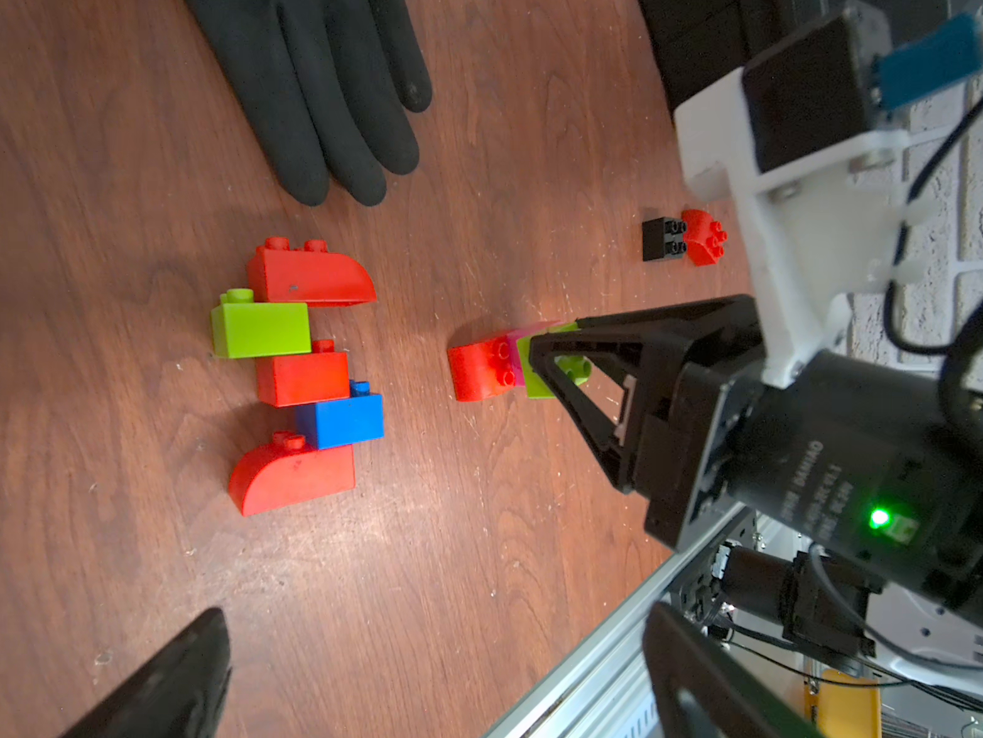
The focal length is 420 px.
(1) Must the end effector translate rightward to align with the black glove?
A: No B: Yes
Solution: A
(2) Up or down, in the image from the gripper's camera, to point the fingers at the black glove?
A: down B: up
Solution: B
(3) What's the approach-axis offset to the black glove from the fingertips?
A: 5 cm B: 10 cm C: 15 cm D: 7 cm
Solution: C
